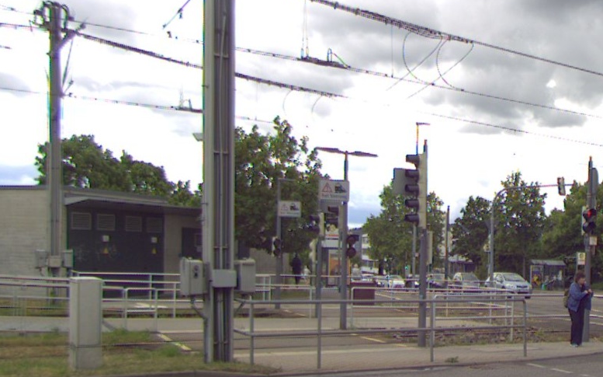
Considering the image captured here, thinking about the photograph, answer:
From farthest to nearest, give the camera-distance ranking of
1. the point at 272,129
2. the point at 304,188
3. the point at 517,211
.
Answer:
1. the point at 517,211
2. the point at 272,129
3. the point at 304,188

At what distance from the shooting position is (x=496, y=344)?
547 inches

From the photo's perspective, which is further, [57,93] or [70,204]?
[70,204]

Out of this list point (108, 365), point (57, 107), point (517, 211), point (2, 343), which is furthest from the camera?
point (517, 211)

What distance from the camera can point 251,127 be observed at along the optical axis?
108 ft

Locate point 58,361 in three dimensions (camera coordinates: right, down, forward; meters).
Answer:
(-3.27, 2.31, 11.27)

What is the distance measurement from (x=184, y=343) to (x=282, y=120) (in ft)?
68.4

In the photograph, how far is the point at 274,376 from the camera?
10307 millimetres

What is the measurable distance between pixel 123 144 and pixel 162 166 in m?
3.26

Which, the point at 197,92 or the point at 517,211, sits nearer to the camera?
the point at 197,92

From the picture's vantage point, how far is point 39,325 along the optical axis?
16.2 meters

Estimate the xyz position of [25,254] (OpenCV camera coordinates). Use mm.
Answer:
(-9510, 2366, 29523)

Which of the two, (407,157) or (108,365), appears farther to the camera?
(407,157)

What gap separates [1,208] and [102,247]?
11.6 ft

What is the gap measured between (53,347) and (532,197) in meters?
67.9

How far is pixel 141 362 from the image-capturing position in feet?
34.3

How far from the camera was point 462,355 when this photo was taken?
12010 mm

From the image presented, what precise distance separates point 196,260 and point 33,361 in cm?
249

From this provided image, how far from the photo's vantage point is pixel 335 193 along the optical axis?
60.4 ft

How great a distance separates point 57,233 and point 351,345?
57.4 ft

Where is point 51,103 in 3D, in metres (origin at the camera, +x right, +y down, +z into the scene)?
(-6.92, -2.22, 24.21)

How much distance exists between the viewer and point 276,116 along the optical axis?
34636 millimetres

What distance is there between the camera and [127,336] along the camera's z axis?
50.4ft
